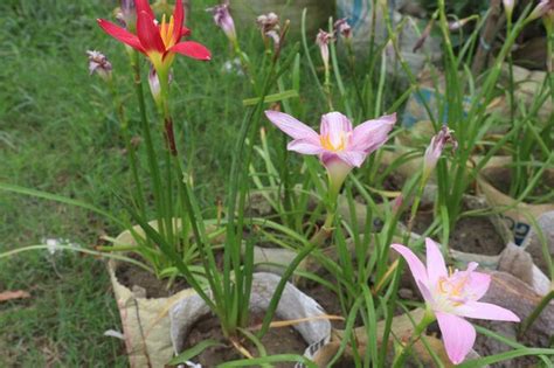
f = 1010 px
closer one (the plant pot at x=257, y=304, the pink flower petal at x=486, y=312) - The pink flower petal.
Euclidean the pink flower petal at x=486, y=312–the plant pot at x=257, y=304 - 0.255 m.
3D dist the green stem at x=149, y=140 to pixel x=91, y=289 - 0.236 m.
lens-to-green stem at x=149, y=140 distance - 0.772 m.
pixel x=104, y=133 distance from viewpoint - 1.152 m.
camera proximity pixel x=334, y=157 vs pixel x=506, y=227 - Pixel x=334, y=157.
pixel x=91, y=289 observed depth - 0.951 m.
